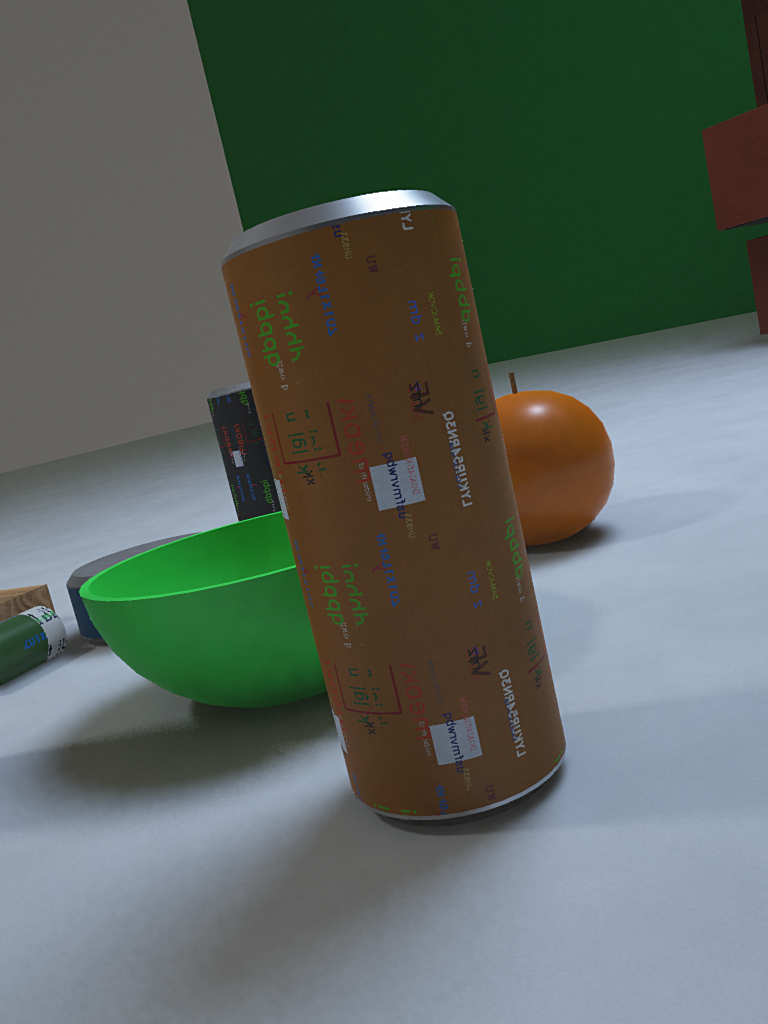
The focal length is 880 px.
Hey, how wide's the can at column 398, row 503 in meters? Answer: Maybe 0.051 metres.
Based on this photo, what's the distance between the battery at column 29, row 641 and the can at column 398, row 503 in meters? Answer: Just about 0.286 metres.
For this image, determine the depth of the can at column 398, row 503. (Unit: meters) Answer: I'd estimate 0.178 metres.
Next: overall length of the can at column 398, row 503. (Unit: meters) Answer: It's 0.132 metres long.
